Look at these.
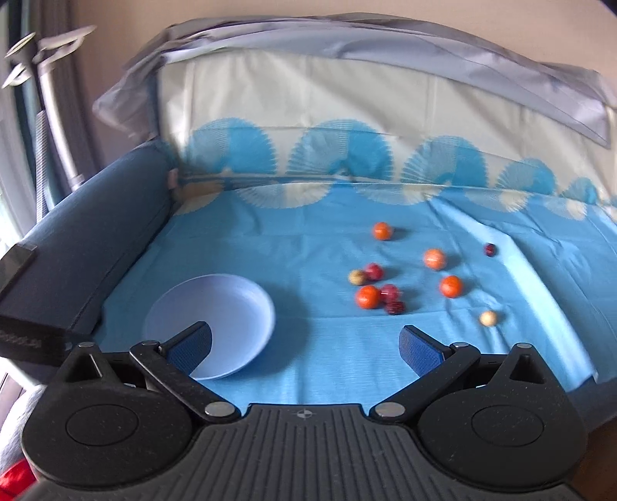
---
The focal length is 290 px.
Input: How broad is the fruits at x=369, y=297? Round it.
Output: approx. 0.04 m
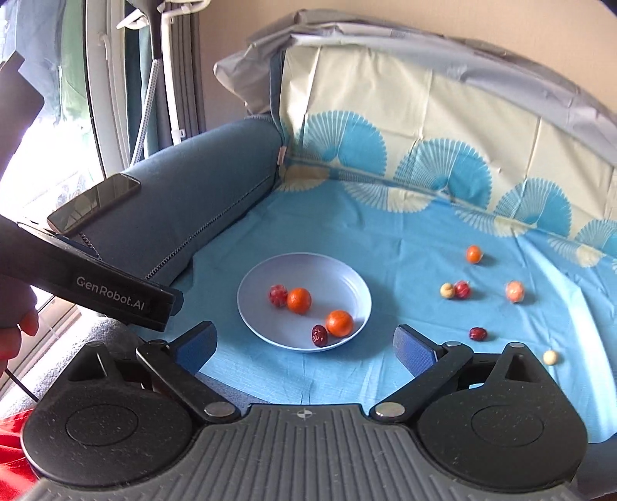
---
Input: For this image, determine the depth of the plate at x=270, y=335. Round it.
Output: approx. 0.38 m
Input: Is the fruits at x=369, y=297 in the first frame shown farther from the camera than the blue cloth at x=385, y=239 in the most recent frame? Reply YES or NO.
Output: NO
